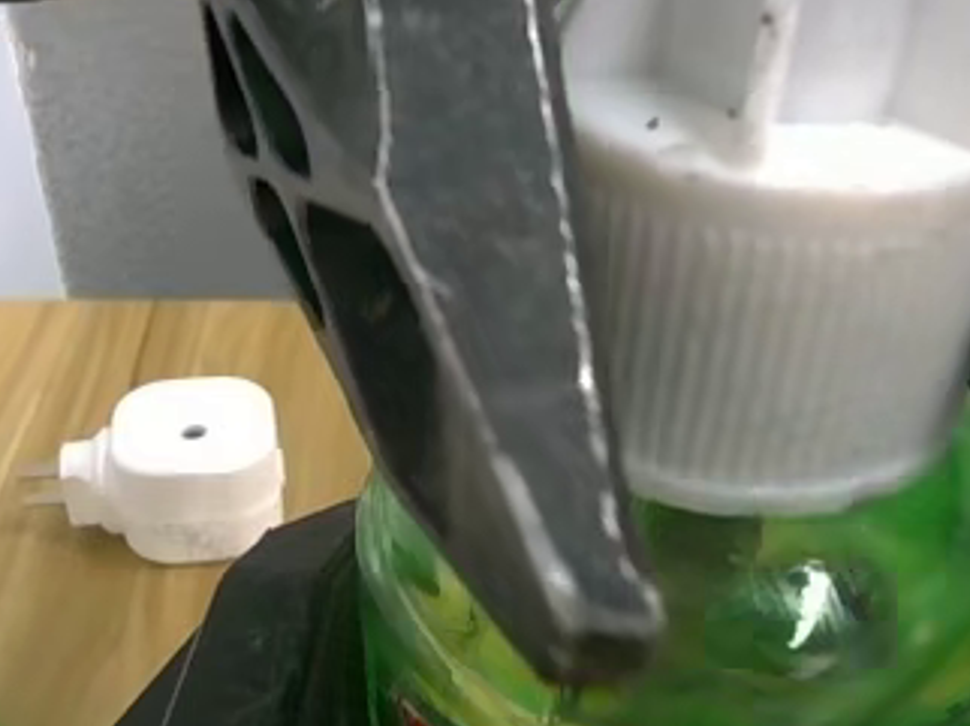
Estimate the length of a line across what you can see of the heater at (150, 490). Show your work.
Physical span ≈ 6.2 cm
Opposite edges: (150, 384), (150, 561)
Span in the image = 561 - 384 = 177 px
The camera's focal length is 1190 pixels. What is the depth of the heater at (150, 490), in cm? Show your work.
Distance from the camera = focal length · physical span / span in the image = 1190 · 6.2 / 177 = 41.7 cm
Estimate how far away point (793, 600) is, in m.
0.06
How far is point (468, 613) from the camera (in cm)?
6.2
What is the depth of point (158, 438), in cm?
39.5
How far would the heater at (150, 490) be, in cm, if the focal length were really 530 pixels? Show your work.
Distance from the camera = focal length · physical span / span in the image = 530 · 6.2 / 177 = 18.6 cm
